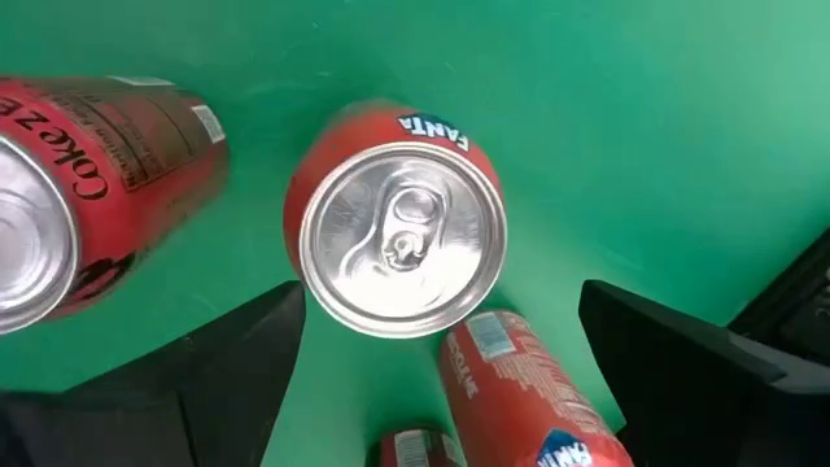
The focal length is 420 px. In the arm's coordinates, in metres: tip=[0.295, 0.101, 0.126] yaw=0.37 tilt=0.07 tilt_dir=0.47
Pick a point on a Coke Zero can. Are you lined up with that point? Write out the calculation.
Coke Zero can: pixel (90, 182)
Where the gripper would land: (449, 288)
Error right in the image: about -0.089 m
Error up in the image: about 0.031 m
Image right, in the arm's axes = (cos(yaw), sin(yaw)) = (cos(0.37), sin(0.37)) = (0.932, 0.362)
Image up, in the arm's axes = (-sin(yaw), cos(yaw)) = (-0.362, 0.932)
Move = error right * image right + error up * image up = -0.089 * (0.932, 0.362) + 0.031 * (-0.362, 0.932) = (-0.094, -0.003) m
Goal = tip + move = (0.295, 0.101) + (-0.094, -0.003) = (0.201, 0.098) m
Length of the move = sqrt((-0.094)^2 + (-0.003)^2) = 0.094 m
Lined up (within 0.02 m)? 0.094 >= 0.02, so no
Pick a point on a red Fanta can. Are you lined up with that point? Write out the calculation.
Red Fanta can: pixel (394, 240)
Where the gripper would land: (449, 288)
Error right in the image: about -0.015 m
Error up in the image: about 0.014 m
Image right, in the arm's axes = (cos(yaw), sin(yaw)) = (cos(0.37), sin(0.37)) = (0.932, 0.362)
Image up, in the arm's axes = (-sin(yaw), cos(yaw)) = (-0.362, 0.932)
Move = error right * image right + error up * image up = -0.015 * (0.932, 0.362) + 0.014 * (-0.362, 0.932) = (-0.019, 0.008) m
Goal = tip + move = (0.295, 0.101) + (-0.019, 0.008) = (0.276, 0.109) m
Length of the move = sqrt((-0.019)^2 + 0.008^2) = 0.021 m
Lined up (within 0.02 m)? 0.021 >= 0.02, so no
